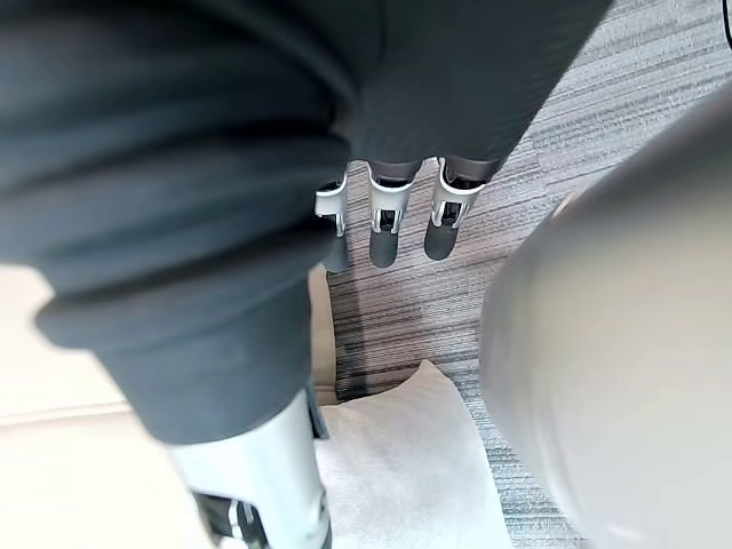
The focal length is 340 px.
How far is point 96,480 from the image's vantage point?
268 mm

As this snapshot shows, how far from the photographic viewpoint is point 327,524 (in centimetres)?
8.7

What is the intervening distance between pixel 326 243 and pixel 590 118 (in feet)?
1.90

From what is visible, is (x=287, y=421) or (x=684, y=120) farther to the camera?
(x=684, y=120)

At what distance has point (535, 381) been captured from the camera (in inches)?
5.20

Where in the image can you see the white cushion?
[400,463]

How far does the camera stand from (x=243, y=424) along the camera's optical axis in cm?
6.5

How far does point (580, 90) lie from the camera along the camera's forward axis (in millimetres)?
494

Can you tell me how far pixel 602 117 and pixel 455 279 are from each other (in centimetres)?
29.8

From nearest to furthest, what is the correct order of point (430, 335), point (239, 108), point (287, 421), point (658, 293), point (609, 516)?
point (239, 108) → point (287, 421) → point (658, 293) → point (609, 516) → point (430, 335)

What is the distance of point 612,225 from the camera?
0.10 m

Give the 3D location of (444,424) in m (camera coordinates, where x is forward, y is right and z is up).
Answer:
(0.426, 0.107, -0.167)

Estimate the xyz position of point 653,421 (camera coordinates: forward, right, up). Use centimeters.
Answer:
(9.5, 8.1, -3.7)

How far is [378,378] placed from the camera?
1.764 ft

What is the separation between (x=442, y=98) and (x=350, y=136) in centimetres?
2.0

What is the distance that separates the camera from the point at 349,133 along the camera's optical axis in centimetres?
6.7

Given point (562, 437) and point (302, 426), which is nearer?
point (302, 426)
